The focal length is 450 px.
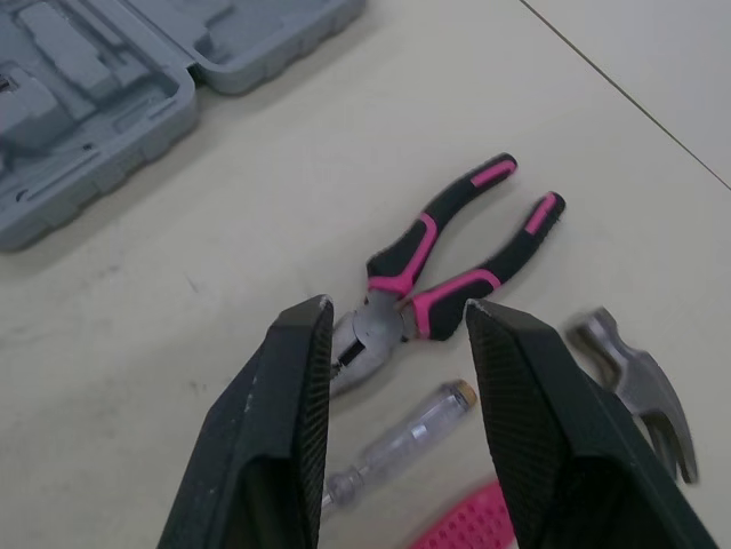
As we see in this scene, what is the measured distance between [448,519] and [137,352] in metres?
0.142

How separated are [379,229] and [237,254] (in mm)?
69

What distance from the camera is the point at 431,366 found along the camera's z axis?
193 mm

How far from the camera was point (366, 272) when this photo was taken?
0.688ft

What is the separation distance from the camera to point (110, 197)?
0.699 ft

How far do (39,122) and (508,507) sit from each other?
248mm

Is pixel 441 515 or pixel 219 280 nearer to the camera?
pixel 441 515

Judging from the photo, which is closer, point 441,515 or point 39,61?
point 441,515

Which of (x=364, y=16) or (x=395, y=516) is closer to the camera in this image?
(x=395, y=516)

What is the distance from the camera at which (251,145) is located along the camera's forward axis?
23.1 centimetres

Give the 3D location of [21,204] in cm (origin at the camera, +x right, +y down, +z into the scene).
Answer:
(-15.0, -3.1, 19.3)

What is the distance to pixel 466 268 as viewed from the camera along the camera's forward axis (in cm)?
21.1

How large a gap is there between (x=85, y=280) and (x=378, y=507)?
0.159m

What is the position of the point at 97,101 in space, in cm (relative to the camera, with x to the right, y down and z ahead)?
(-13.3, -8.7, 22.0)

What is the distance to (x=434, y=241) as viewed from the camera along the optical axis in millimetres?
199

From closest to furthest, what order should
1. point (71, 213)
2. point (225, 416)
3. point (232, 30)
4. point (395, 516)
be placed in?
point (225, 416)
point (395, 516)
point (71, 213)
point (232, 30)

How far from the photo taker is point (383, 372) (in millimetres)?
192

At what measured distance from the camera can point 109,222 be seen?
209 millimetres

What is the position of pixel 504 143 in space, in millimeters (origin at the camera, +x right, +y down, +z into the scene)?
(76, -72, 243)

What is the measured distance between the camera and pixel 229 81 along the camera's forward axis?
0.748ft

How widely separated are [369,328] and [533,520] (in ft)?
0.390

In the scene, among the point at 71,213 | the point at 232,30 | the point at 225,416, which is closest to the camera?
the point at 225,416

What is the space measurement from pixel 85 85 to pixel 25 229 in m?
0.081
